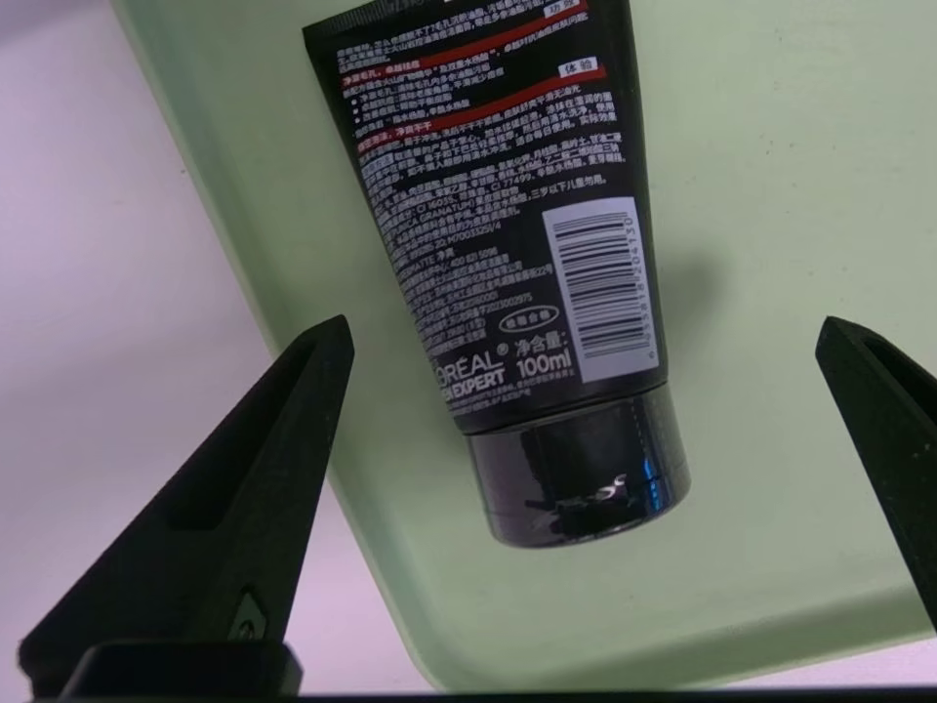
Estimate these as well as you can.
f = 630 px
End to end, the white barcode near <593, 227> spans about 0.036 m.
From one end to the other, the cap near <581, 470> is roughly 0.044 m.
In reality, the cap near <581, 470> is 0.026 m wide.
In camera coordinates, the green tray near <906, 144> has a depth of 0.149 m.
